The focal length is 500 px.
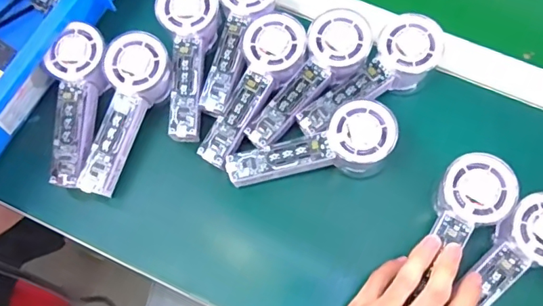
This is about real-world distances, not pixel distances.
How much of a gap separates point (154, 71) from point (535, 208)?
34.2cm

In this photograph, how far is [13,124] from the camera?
0.475 meters

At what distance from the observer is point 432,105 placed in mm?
501

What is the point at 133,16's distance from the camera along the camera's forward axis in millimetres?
541

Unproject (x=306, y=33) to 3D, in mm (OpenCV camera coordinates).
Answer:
(32, -109, 457)

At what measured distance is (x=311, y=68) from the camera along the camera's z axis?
0.464 meters

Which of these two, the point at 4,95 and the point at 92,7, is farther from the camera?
the point at 92,7

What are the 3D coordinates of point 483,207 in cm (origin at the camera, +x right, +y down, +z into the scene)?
(17.1, 4.4, 40.5)

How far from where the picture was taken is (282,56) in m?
0.455

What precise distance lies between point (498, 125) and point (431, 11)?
0.535 metres

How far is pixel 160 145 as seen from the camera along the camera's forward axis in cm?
49.2

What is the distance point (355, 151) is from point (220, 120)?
125 millimetres

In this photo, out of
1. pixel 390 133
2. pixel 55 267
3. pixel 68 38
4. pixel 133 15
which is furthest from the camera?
pixel 55 267

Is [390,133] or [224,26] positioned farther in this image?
[224,26]

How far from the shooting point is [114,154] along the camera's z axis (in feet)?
1.488

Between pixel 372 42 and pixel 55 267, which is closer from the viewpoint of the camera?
pixel 372 42

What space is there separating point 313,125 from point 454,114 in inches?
5.99

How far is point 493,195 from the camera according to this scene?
405 mm

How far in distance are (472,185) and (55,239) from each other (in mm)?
646

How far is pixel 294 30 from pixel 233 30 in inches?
2.36

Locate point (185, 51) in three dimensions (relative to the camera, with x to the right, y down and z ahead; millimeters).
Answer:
(-80, -95, 471)

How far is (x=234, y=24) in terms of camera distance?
47.7 centimetres

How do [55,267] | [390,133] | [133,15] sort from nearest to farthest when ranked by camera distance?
[390,133] < [133,15] < [55,267]
